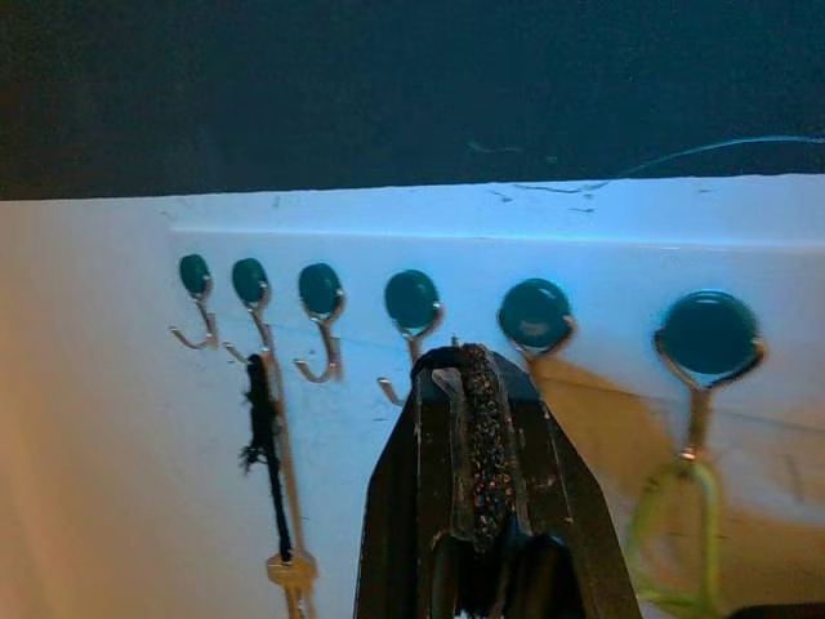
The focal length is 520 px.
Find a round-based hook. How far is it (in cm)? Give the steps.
Pixel: (536, 321)
Edges: (512, 288), (561, 344)
Size in pixels = sqrt((561 - 512)^2 + (344 - 288)^2) = 74 px
True size ≈ 2.0 cm
Depth = focal length * true size / size in pixels = 520 * 2.0 / 74 = 14.1 cm
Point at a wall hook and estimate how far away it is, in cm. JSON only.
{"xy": [194, 270], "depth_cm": 24.7}
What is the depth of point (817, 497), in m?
0.110
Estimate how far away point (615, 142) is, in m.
0.125
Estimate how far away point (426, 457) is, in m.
0.076
